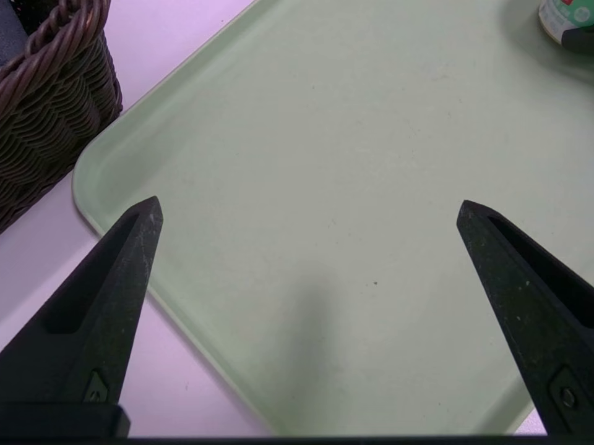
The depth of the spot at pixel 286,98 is 26cm.
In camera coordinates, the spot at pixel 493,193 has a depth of 22cm.
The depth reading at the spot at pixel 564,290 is 9cm.
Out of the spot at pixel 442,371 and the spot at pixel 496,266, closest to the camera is the spot at pixel 496,266.
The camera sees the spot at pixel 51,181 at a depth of 24cm.
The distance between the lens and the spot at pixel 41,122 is 19cm.
